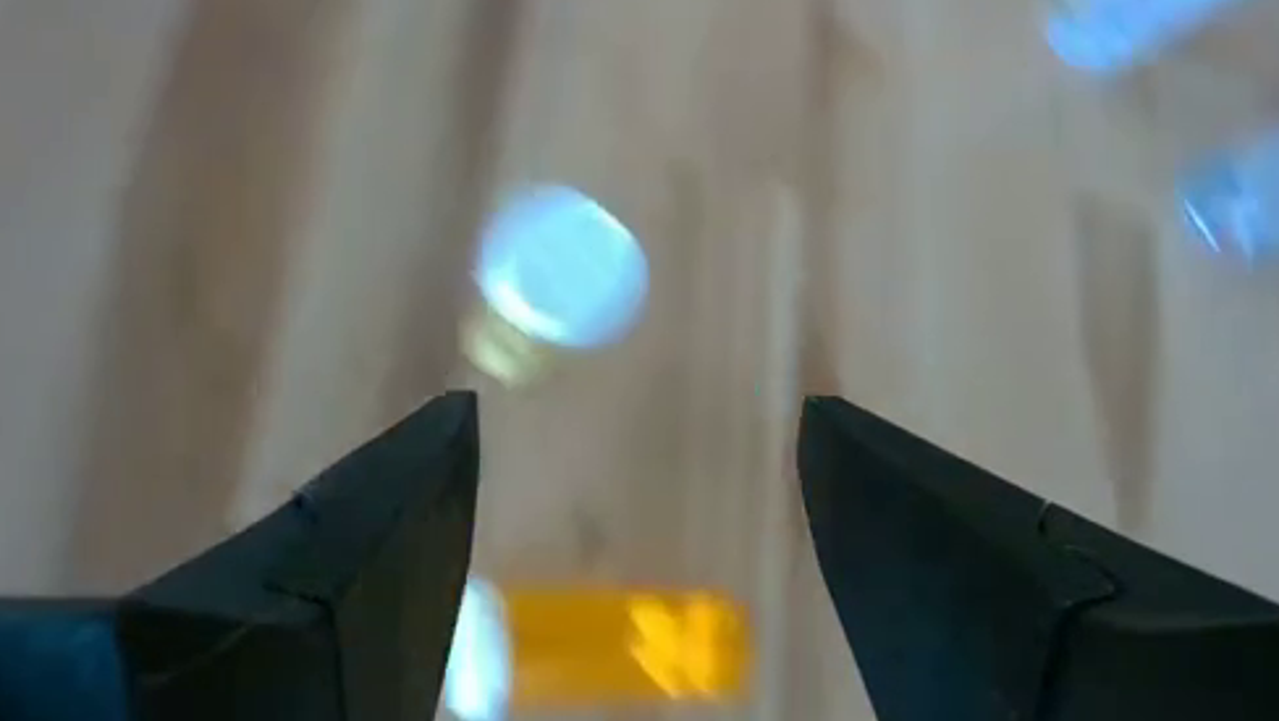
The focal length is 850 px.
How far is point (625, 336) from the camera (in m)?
0.220
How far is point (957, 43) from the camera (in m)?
0.279
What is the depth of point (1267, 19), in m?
0.323
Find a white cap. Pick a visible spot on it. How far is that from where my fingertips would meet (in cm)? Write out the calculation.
Where the fingertips would meet: at (656, 436), depth ≈ 11.0 cm
White cap: at (562, 263), depth ≈ 15.3 cm
Ahead = object depth − fingertip depth = 15.3 − 11.0 = 4.3 cm
Right of the fingertips ≈ -1.3 cm
Down from the fingertips ≈ -2.3 cm
Total distance = √(ahead² + right² + down²) = √(4.3² + (-1.3)² + (-2.3)²) = 5.0 cm
